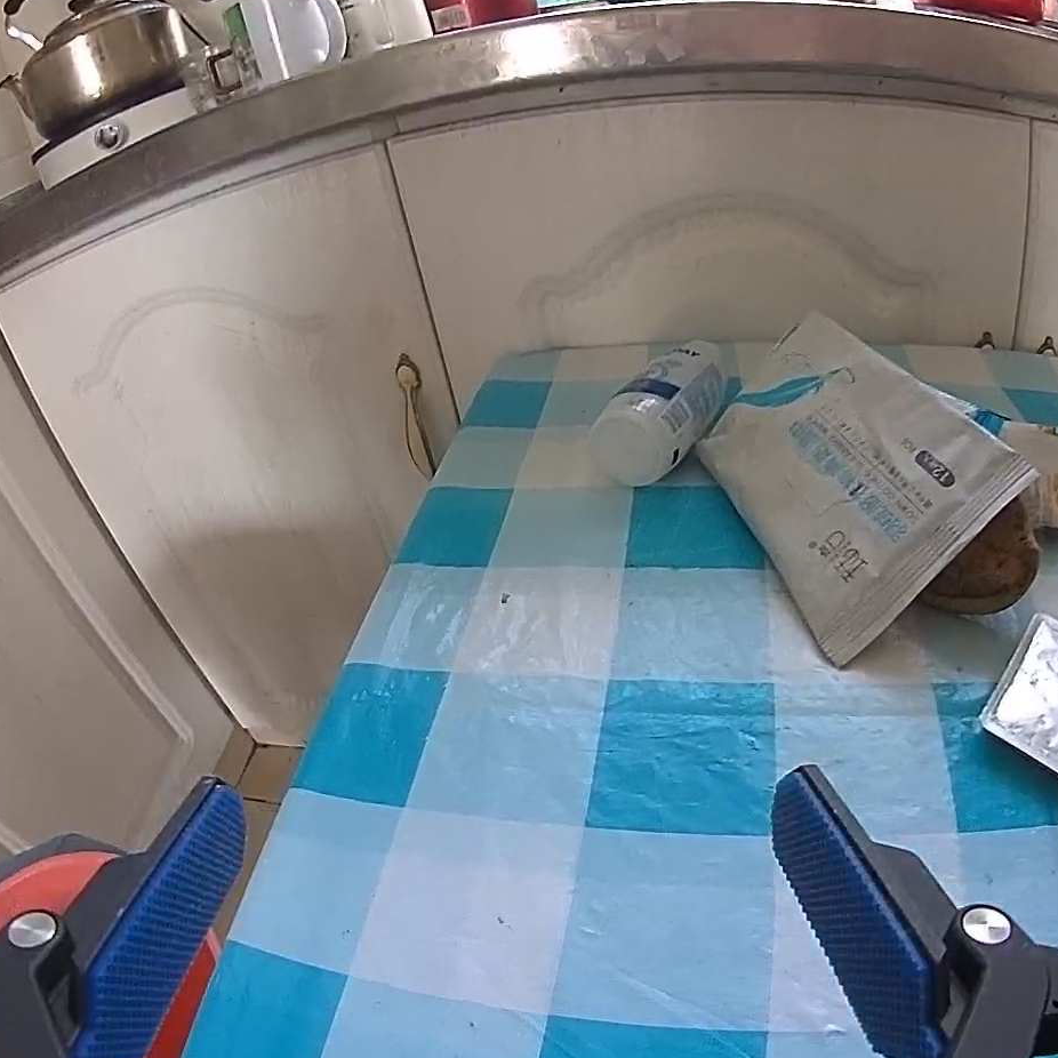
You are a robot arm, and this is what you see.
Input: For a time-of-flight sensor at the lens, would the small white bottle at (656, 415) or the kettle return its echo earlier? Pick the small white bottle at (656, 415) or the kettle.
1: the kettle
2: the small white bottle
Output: 2
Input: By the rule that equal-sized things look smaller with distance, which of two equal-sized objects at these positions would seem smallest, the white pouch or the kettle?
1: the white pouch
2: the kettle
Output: 2
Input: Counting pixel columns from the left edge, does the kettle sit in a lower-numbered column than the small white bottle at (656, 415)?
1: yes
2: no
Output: 1
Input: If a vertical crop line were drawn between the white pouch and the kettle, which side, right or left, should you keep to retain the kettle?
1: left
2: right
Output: 1
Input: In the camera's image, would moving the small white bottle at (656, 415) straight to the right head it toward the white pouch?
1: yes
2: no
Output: 1
